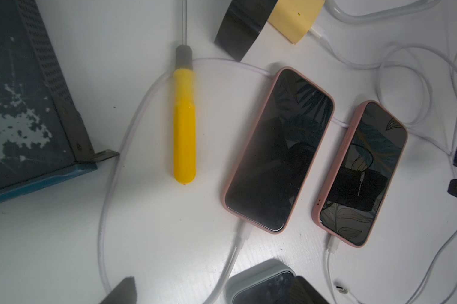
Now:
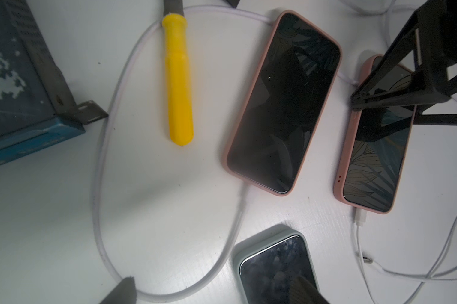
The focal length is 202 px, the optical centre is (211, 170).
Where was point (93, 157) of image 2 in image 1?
[102, 192]
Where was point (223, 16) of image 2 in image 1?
[227, 67]
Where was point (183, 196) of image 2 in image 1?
[183, 230]
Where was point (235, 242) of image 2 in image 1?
[230, 275]
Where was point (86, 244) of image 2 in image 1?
[90, 273]
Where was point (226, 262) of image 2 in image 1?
[220, 295]
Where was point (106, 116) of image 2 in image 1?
[117, 155]
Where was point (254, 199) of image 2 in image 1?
[249, 235]
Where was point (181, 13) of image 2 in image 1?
[190, 67]
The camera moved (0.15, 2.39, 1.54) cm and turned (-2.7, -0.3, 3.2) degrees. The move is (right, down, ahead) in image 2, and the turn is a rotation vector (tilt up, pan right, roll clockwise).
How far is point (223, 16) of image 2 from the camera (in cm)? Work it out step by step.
Match in image 1: (227, 67)
Lens distortion: small, but non-square pixels can throw off triangulation
Estimated depth: about 18.1 cm
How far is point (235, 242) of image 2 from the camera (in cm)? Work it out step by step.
Match in image 1: (230, 275)
Lens distortion: small, but non-square pixels can throw off triangulation
Estimated depth: about 18.7 cm
